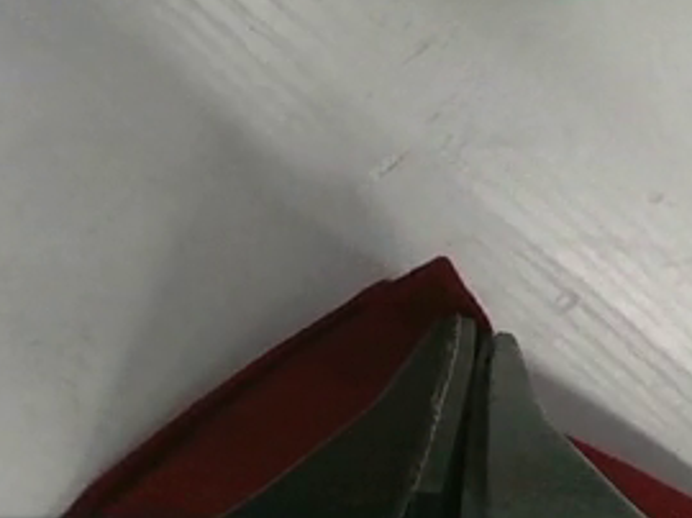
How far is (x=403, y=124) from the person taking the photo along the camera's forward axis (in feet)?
0.616

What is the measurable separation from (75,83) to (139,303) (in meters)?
0.040

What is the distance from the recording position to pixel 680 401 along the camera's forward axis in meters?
0.228

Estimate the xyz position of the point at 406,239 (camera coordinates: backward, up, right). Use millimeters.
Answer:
(-196, 4, 12)

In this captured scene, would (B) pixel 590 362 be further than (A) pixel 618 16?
Yes

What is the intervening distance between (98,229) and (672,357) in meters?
0.127

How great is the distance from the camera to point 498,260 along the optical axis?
7.98 inches

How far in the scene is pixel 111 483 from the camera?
0.193 m

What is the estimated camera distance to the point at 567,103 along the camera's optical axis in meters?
0.195

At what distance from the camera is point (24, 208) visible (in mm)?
175

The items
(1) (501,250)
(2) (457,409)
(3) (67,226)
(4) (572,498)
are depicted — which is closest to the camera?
(4) (572,498)

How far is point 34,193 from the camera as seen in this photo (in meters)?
0.174

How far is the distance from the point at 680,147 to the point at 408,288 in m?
0.065

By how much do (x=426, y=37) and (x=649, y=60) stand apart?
4.8cm

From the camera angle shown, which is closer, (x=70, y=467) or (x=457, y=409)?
(x=457, y=409)

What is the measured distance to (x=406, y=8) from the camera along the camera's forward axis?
0.180m

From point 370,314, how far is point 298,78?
47 millimetres

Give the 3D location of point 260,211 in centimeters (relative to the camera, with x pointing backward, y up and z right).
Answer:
(-18.6, 0.9, -1.5)

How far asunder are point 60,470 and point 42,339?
0.026m

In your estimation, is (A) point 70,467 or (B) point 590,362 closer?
(A) point 70,467

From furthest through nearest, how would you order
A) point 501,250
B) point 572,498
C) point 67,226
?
1. point 501,250
2. point 67,226
3. point 572,498

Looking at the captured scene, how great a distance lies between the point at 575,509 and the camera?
0.262 feet

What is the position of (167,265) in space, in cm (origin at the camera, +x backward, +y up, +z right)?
(-18.5, -0.1, -3.1)
